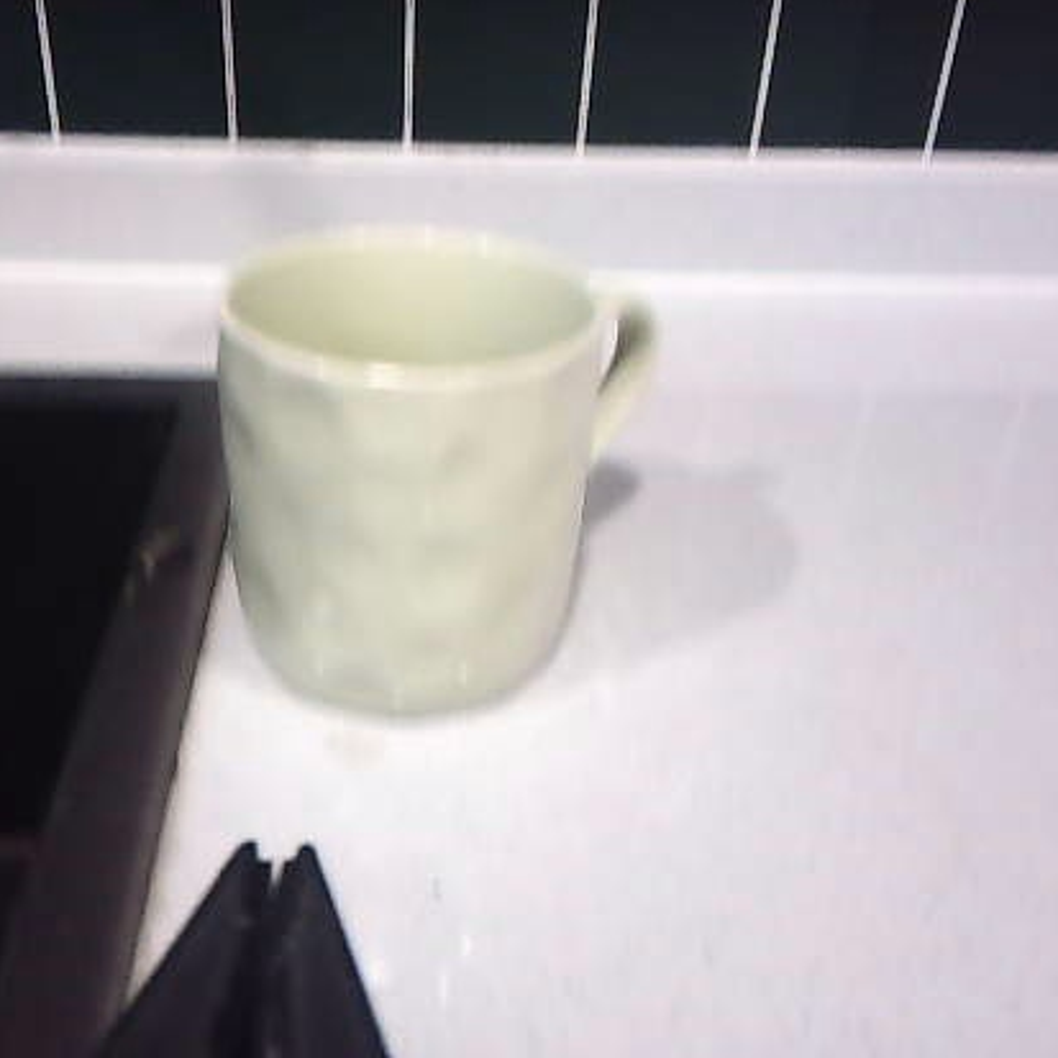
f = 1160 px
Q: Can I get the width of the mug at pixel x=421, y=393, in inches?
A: It's about 3.5 inches across.
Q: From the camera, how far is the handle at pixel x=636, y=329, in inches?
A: The camera is 12.5 inches from the handle at pixel x=636, y=329.
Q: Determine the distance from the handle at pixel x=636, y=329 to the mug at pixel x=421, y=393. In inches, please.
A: The distance is about 4.1 inches.
